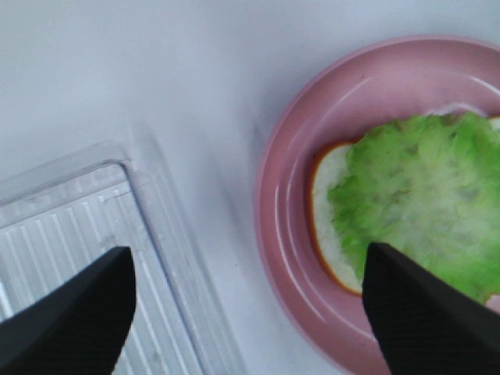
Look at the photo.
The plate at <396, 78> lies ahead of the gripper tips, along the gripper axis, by 14 cm.
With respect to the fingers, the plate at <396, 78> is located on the right.
